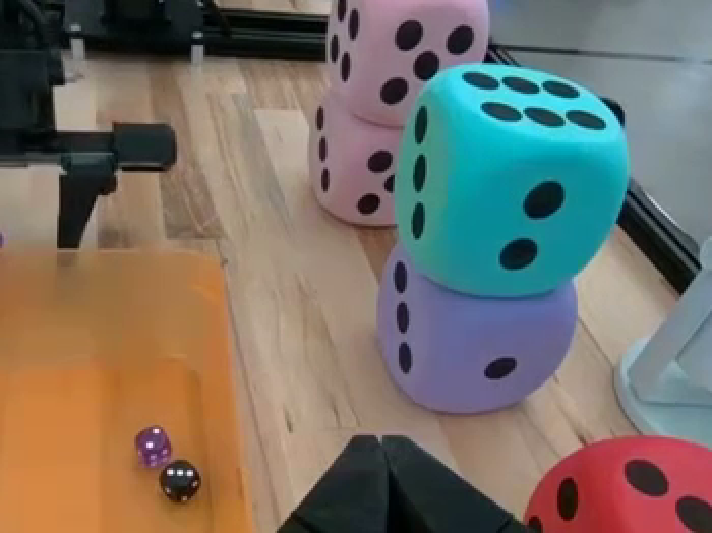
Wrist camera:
The tiny purple die at <151, 446> lies roughly 22.1 centimetres from the fingertips.
For the teal cube at <511, 175> versus the purple cube at <470, 342>, the item nearer the tool tip is the teal cube.
The up/down move of the end effector in its own frame that lines it up with the black die at <180, 481> is 10.3 centimetres down.
